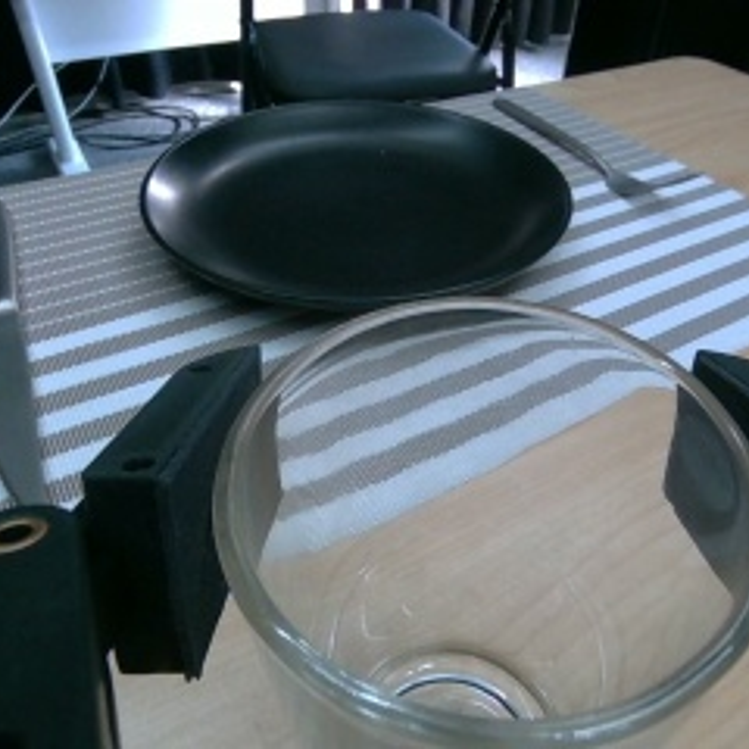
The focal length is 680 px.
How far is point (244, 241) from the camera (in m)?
0.33
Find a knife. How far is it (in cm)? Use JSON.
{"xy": [1, 366], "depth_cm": 26.5}
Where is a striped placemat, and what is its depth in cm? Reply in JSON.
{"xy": [691, 266], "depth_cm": 34.6}
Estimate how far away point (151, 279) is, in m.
0.32
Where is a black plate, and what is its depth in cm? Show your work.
Pixel: (335, 204)
Opposite edges: (141, 207), (569, 207)
Size in pixels = 569 − 141 = 428 px
True size ≈ 20.5 cm
Distance = focal length × true size ÷ size in pixels = 680 × 20.5 ÷ 428 = 32.6 cm
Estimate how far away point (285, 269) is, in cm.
31.2
